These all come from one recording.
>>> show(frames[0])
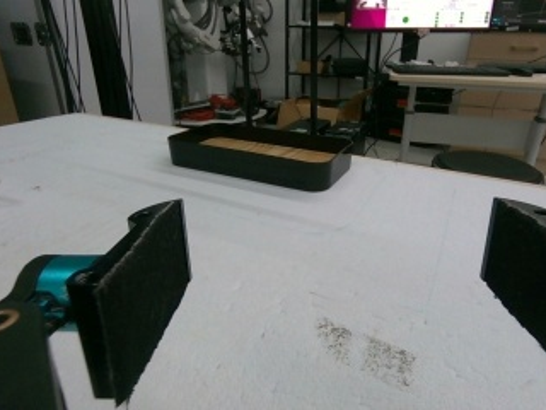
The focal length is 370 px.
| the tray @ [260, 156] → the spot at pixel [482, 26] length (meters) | 1.56 |
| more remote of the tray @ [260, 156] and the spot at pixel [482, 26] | spot at pixel [482, 26] |
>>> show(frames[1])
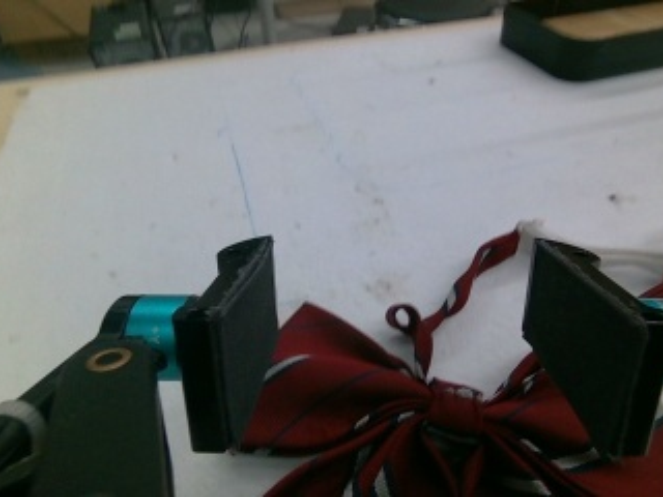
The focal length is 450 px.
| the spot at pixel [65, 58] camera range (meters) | 2.12 |
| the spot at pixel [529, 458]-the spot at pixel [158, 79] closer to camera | spot at pixel [529, 458] |
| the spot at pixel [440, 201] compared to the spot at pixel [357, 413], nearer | spot at pixel [357, 413] |
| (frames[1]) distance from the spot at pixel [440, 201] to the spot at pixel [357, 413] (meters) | 0.12 |
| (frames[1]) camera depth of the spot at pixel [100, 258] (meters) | 0.20 |
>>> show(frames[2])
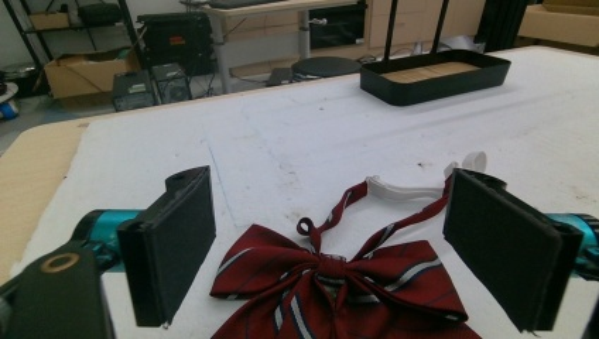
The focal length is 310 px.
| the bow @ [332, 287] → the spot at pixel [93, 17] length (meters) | 2.89 |
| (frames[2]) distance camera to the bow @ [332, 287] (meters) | 0.16 |
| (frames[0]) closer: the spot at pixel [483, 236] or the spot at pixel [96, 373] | spot at pixel [96, 373] |
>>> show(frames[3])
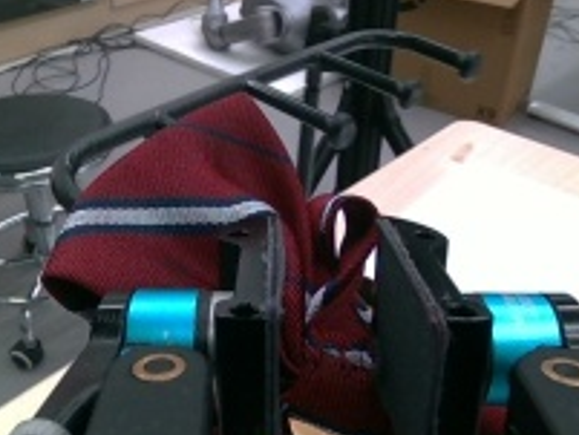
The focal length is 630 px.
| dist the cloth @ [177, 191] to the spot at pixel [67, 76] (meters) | 2.43 |
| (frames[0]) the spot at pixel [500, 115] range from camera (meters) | 2.26 |
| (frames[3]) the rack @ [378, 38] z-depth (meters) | 0.29 |
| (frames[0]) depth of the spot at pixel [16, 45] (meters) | 1.96 |
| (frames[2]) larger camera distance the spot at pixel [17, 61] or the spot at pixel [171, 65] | spot at pixel [17, 61] |
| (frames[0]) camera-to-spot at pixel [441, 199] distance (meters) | 0.34 |
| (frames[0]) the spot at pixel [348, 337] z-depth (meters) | 0.19 |
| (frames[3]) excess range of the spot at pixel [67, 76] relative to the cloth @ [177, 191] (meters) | 2.23 |
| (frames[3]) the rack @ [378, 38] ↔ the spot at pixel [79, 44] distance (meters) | 2.59 |
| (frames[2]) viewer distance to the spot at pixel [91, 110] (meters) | 2.11 |
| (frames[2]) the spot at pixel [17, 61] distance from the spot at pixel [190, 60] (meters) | 1.24 |
